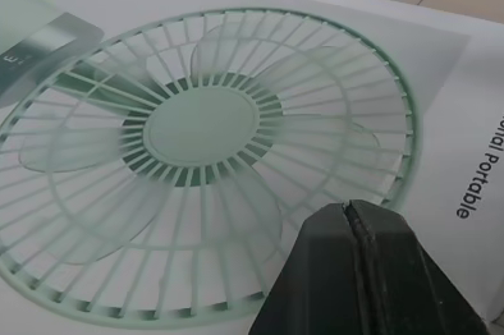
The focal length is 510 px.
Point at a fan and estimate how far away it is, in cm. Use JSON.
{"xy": [150, 186], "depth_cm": 12.0}
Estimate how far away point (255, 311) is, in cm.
9.6
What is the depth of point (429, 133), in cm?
12.4
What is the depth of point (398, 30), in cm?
15.2
